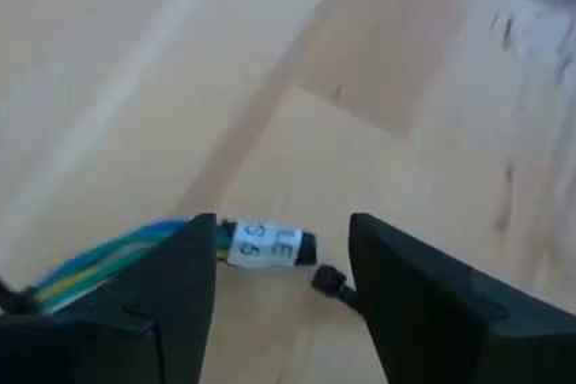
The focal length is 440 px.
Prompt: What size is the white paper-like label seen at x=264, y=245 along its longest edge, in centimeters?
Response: I'd put the white paper-like label seen at x=264, y=245 at 1.8 cm.

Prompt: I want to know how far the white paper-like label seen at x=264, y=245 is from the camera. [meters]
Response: Maybe 0.117 m.

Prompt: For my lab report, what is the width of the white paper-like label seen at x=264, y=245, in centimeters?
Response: Roughly 1.2 cm.

